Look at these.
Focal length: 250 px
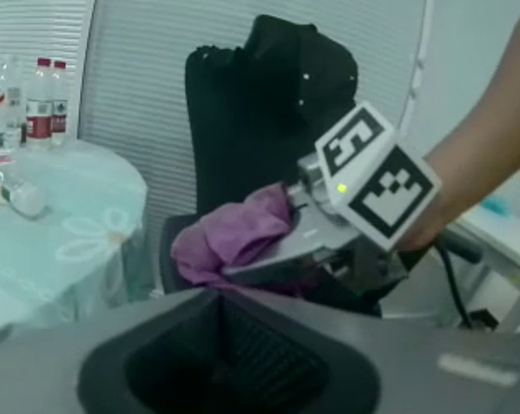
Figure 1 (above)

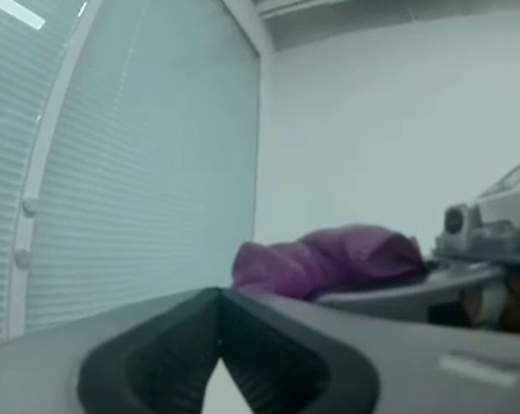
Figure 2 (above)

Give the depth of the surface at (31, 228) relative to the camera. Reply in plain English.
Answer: Estimated at 37.1 centimeters.
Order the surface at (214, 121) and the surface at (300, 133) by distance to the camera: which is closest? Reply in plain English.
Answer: It's the surface at (214, 121).
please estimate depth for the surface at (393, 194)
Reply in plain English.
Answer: I'd estimate 130.5 centimeters.
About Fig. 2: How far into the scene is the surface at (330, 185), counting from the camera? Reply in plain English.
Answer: Maybe 141.2 centimeters.
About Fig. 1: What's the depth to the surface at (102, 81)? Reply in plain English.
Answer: The camera is 63.4 centimeters from the surface at (102, 81).
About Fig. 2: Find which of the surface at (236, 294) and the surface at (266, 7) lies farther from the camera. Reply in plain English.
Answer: the surface at (266, 7)
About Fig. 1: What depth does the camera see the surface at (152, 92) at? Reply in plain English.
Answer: That's 68.2 centimeters.
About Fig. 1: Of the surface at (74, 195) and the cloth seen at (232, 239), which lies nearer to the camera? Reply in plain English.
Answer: The closer one is the cloth seen at (232, 239).
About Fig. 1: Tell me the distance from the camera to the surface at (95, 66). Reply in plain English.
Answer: Approximately 60.9 centimeters.
